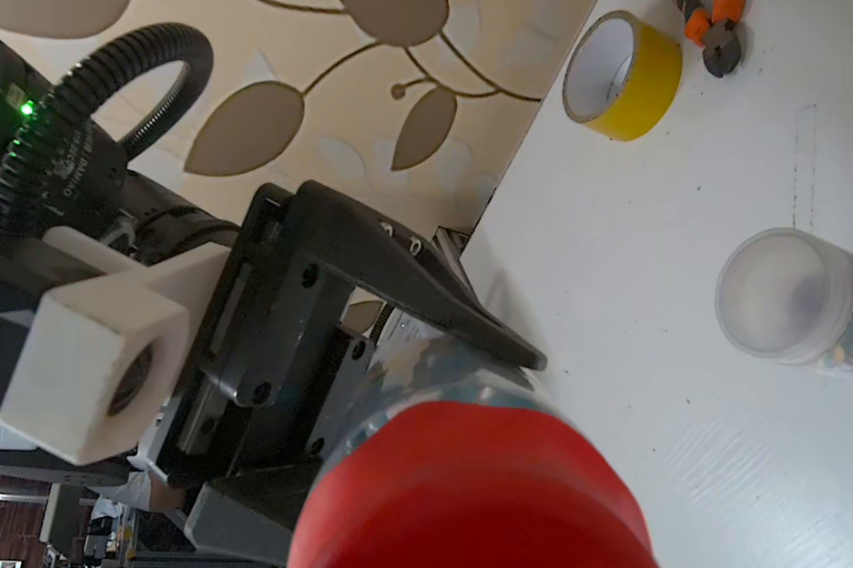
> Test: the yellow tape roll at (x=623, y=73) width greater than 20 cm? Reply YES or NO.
NO
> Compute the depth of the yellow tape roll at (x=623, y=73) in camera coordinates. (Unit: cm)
52.1
